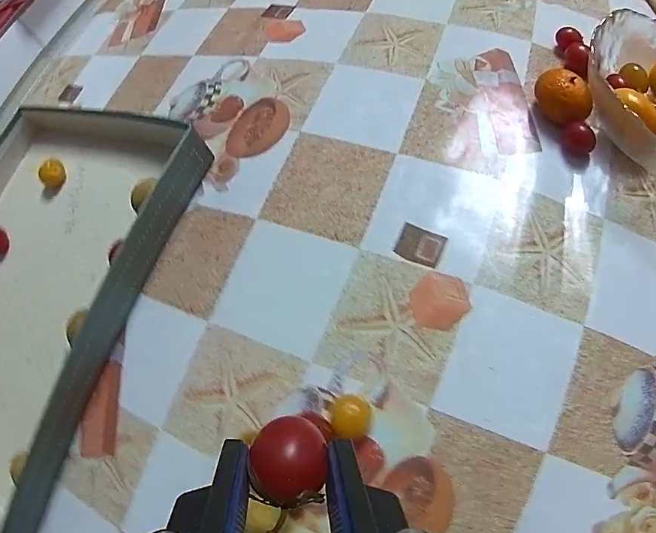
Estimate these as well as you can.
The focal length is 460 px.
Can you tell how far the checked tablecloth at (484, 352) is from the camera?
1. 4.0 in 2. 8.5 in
2.
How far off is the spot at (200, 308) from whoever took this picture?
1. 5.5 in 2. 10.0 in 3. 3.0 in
2.
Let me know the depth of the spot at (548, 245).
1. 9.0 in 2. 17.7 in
1.
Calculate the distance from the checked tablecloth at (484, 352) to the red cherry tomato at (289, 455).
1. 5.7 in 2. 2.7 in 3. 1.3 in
1.
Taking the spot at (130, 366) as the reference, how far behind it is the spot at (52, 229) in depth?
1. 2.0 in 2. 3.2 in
1.
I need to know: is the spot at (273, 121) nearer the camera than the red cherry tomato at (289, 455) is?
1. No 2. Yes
1.
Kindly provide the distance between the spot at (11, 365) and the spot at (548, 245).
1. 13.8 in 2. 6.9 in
1.
